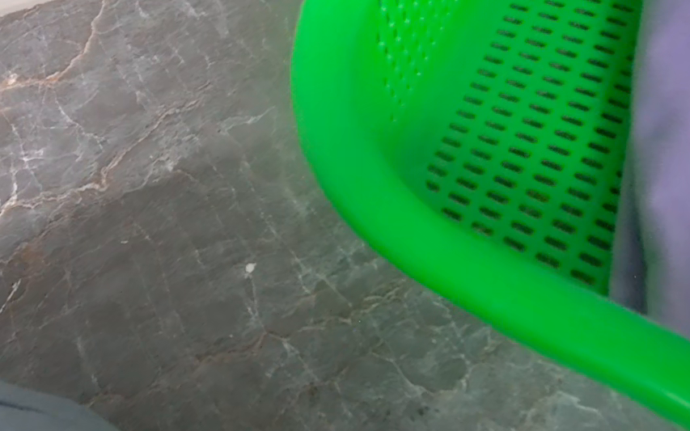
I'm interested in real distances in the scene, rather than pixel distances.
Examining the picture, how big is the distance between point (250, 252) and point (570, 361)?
0.13 metres

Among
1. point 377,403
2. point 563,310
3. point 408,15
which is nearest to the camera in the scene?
point 563,310

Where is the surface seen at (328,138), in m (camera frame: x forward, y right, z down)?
(0.146, -0.005, -0.019)

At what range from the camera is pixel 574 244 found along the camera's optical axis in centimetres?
23.3

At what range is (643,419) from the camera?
227 mm

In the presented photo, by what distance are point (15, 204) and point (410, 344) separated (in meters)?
0.19

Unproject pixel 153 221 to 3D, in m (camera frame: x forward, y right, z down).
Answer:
(0.235, -0.086, 0.003)

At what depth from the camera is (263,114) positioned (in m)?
0.25

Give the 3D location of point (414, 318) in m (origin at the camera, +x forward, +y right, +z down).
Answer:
(0.231, 0.023, 0.036)

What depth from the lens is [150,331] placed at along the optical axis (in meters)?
0.22

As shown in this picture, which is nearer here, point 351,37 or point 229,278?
point 351,37

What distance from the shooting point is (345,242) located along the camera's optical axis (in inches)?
9.33

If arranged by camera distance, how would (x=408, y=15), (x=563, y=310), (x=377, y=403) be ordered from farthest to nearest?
(x=377, y=403), (x=408, y=15), (x=563, y=310)

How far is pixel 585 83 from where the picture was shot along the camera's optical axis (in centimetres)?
25.1

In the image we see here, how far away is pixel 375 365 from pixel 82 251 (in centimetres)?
13.3

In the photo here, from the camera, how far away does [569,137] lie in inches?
9.72

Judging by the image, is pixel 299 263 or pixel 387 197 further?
pixel 299 263

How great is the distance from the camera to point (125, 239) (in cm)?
23.2

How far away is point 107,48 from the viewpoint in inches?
10.04

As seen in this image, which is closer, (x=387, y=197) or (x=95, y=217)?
(x=387, y=197)

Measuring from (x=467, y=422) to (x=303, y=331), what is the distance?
63mm

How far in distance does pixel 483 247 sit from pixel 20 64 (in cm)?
24.1

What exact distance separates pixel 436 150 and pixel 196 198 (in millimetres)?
102
